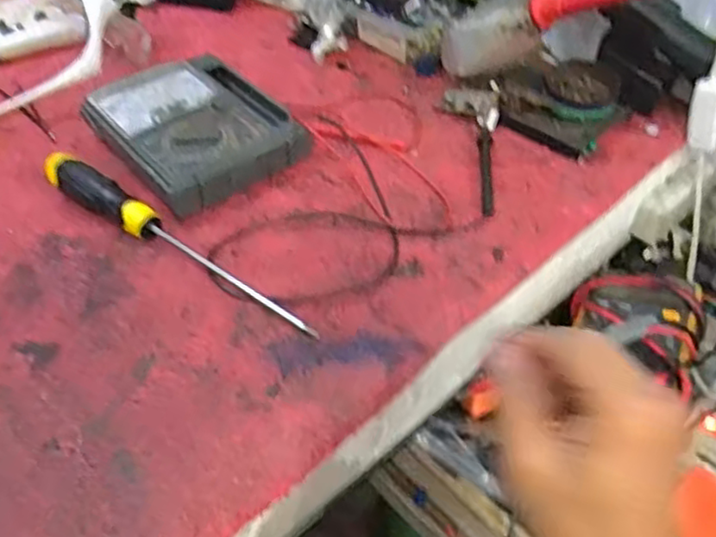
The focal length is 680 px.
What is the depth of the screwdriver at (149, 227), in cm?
45.4
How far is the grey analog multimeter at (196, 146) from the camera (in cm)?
53.4
